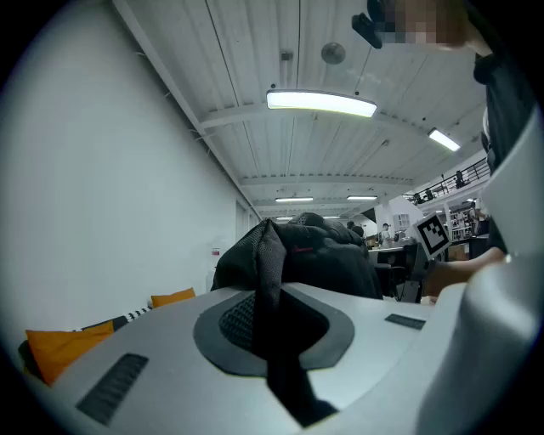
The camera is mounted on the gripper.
distance from camera to the spot at pixel (344, 173)?
Close to 3.0 m.

Looking at this photo, what's the depth of the spot at pixel (213, 257)?
Close to 1.8 m.

What distance is the spot at pixel (314, 160) from the camera at?
Depth: 2.5 m.

